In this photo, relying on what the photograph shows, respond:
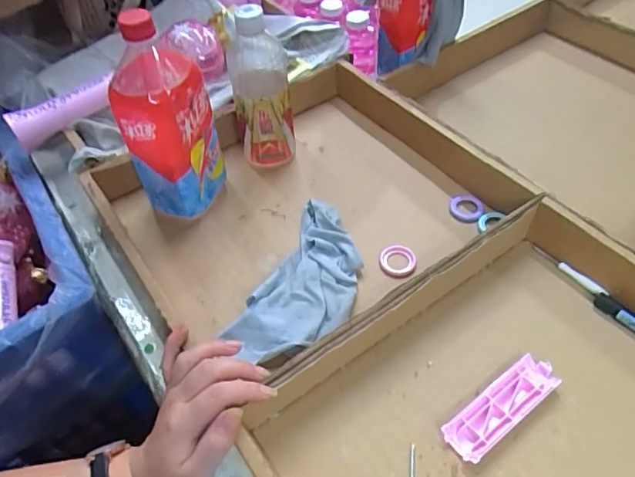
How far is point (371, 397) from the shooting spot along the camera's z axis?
44.3cm

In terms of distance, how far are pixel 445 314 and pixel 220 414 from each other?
23.7 centimetres

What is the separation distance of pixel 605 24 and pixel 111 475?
80.6 centimetres

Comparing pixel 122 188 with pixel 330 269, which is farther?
pixel 122 188

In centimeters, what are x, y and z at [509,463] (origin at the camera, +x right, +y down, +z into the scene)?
(15.1, 17.6, 39.8)

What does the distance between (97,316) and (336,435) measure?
10.94 inches

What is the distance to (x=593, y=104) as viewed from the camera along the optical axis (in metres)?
0.68

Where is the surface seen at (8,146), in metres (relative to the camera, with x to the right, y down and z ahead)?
(-0.413, -0.123, 0.680)

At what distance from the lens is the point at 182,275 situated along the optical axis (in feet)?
1.77

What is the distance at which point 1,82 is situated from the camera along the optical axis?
2.238ft

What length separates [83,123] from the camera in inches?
24.42

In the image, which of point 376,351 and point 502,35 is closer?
point 376,351

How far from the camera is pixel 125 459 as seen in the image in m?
0.41

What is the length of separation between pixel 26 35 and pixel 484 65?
658 mm

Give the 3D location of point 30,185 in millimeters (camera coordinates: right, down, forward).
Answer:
(-348, -64, 615)

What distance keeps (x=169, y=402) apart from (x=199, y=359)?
0.128 ft

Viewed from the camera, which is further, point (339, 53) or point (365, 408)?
point (339, 53)

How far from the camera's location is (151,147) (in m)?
0.51

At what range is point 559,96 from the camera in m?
0.69

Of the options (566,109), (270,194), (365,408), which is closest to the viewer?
(365,408)

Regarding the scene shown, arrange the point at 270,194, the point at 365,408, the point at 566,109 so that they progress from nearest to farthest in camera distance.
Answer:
the point at 365,408
the point at 270,194
the point at 566,109

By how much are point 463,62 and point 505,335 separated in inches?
16.79

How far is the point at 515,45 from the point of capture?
2.501 ft
